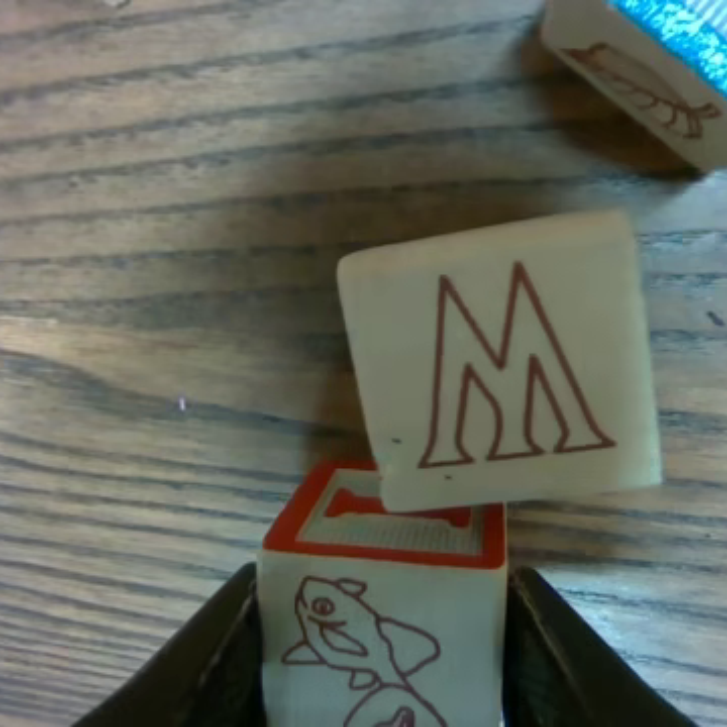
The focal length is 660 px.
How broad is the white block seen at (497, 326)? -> 30mm
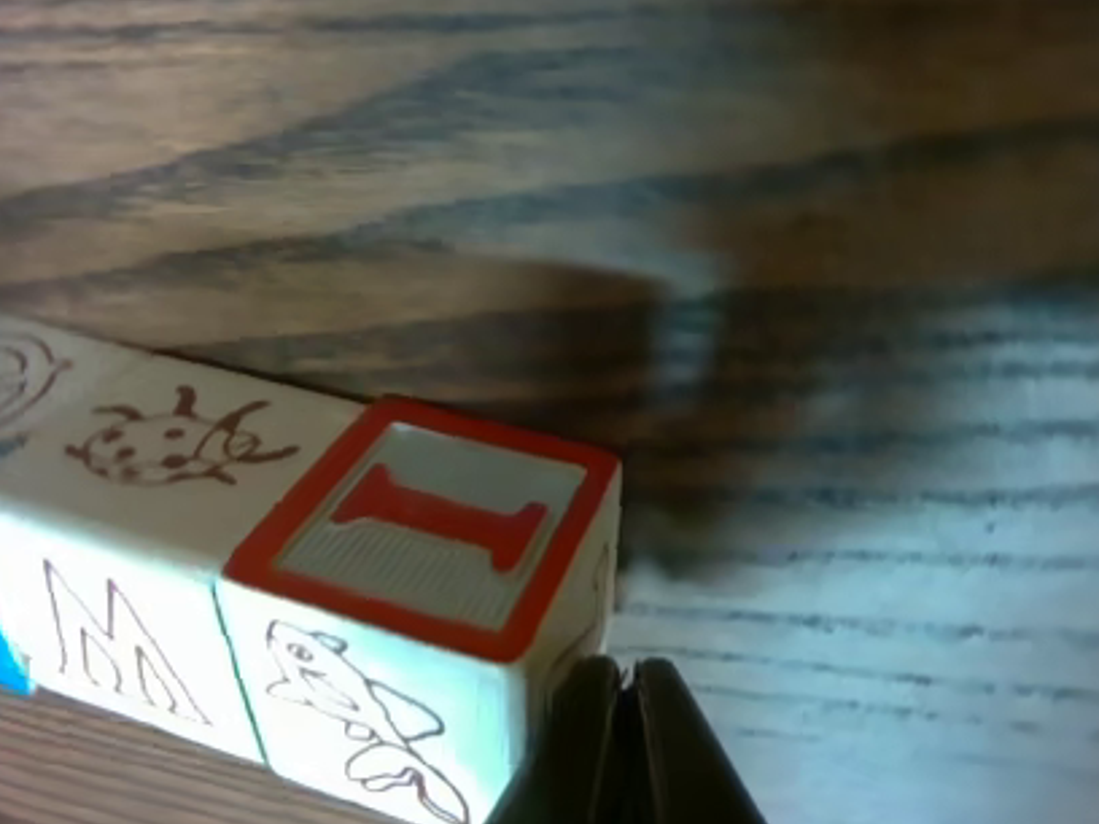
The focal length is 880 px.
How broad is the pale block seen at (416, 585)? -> 32mm
